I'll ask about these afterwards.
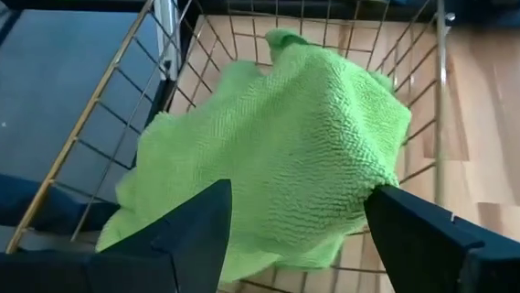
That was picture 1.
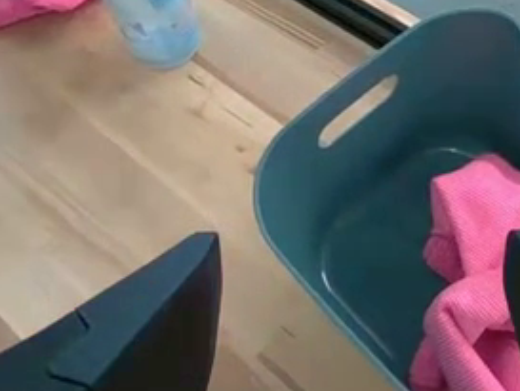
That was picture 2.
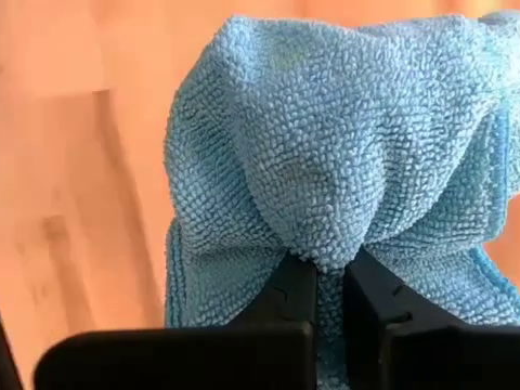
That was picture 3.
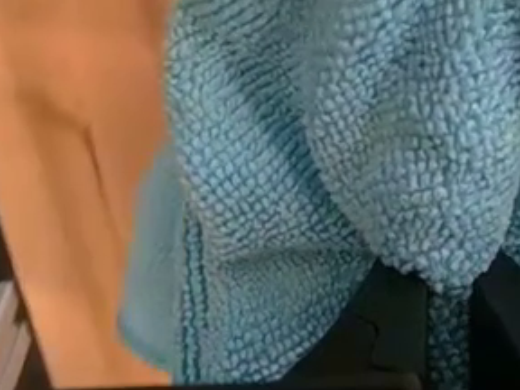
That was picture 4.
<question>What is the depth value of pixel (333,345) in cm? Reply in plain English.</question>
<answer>6.7 cm.</answer>
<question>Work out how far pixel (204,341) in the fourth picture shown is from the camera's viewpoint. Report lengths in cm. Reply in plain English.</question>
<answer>Looks like 10.5 cm.</answer>
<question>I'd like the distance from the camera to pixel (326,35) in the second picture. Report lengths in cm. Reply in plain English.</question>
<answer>Pixel (326,35) in the second picture sits about 48.2 cm away.</answer>
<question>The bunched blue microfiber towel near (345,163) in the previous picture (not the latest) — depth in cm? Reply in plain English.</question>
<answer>8.4 cm.</answer>
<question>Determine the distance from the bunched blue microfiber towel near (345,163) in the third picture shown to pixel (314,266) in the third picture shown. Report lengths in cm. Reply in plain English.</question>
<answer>Just about 2.6 cm.</answer>
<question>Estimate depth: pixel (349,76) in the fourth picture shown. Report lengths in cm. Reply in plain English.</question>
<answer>Looks like 8.6 cm.</answer>
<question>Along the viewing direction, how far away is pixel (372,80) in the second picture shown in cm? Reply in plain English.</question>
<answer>Close to 33.2 cm.</answer>
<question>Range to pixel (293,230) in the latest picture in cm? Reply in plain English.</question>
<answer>9.7 cm.</answer>
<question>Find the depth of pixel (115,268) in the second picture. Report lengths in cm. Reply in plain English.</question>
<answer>Close to 42.7 cm.</answer>
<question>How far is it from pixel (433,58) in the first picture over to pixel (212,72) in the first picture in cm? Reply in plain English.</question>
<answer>approx 25.7 cm</answer>
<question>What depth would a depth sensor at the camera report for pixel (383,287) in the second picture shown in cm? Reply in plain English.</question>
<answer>It's about 39.1 cm away.</answer>
